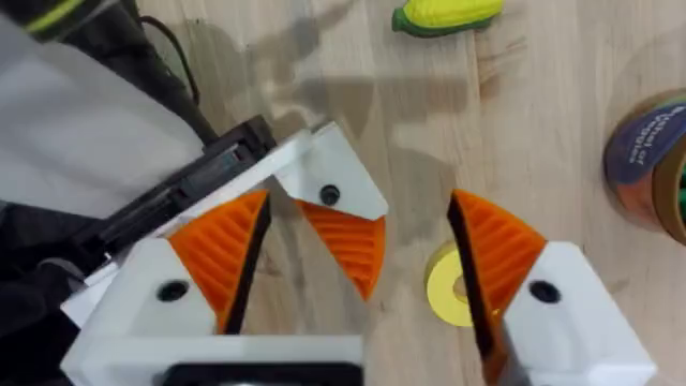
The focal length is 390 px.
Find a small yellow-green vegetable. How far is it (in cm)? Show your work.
Position in the image: (430, 17)
Edges: (392, 18), (491, 18)
Apparent size = 491 - 392 = 99 px
Real size: about 8.1 cm
Depth = focal length * real size / apparent size = 390 * 8.1 / 99 = 31.9 cm
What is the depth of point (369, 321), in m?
0.416
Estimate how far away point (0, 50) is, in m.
0.093
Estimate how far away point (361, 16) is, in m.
0.343
